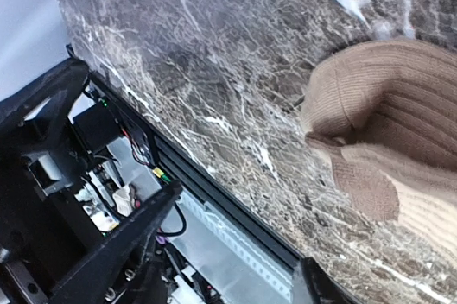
How far is the bare marble at (211,43) from where the fingertips are?
(A) 6.8 cm
(B) 9.7 cm
(C) 13.8 cm

C

